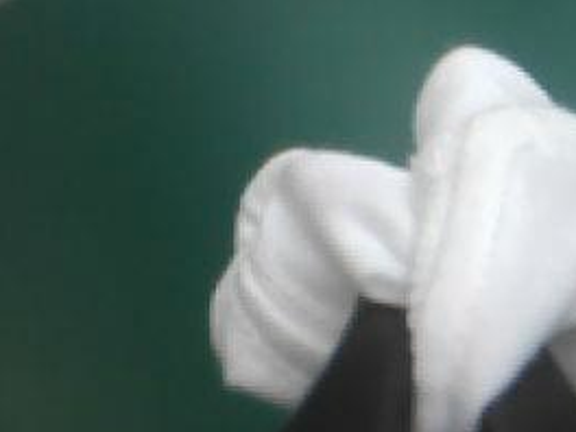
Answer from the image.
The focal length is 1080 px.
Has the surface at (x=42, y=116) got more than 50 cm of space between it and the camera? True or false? true
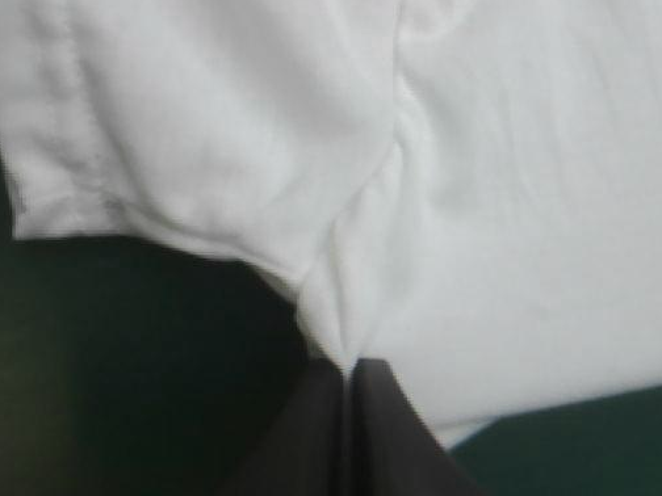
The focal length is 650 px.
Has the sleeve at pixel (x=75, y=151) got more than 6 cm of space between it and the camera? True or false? true
